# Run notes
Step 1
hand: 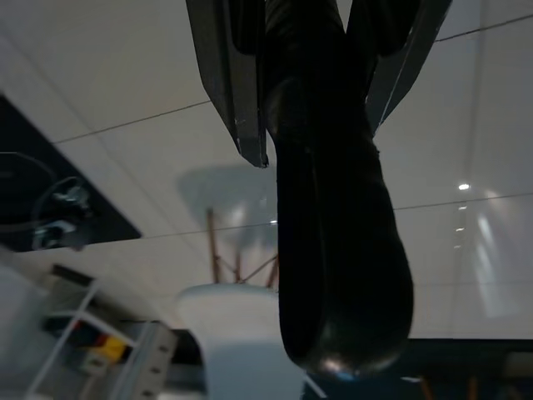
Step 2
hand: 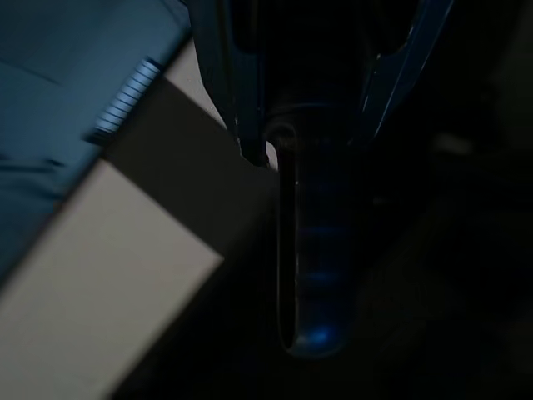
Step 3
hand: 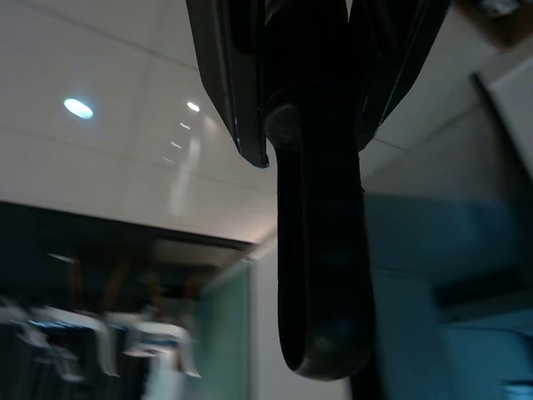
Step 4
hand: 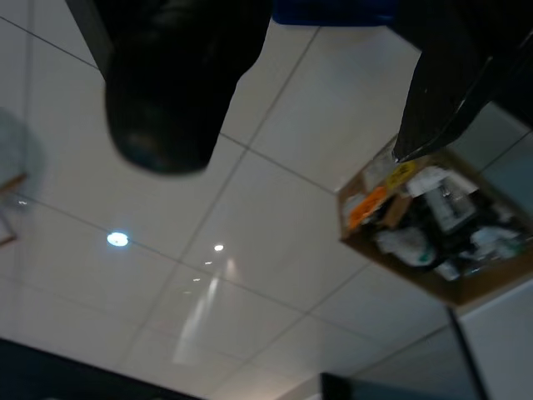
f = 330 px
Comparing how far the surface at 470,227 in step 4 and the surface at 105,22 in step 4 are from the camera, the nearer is the surface at 105,22 in step 4.
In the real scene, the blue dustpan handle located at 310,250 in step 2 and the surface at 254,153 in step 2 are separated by 3.2 centimeters, point to point.
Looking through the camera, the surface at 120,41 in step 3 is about 77.5 centimeters away.
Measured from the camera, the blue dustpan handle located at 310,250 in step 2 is 6.8 centimeters away.
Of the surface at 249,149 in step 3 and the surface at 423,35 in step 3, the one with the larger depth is the surface at 249,149 in step 3.
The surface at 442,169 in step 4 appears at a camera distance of 52.3 centimeters.
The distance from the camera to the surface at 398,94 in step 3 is 7.6 centimeters.
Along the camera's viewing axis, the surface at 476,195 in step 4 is 56.6 centimeters out.
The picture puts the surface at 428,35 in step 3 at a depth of 6.3 centimeters.
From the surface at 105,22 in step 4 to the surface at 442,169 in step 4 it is 54.8 centimeters.
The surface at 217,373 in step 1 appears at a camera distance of 98.0 centimeters.
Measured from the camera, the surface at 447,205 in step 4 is 55.3 centimeters away.
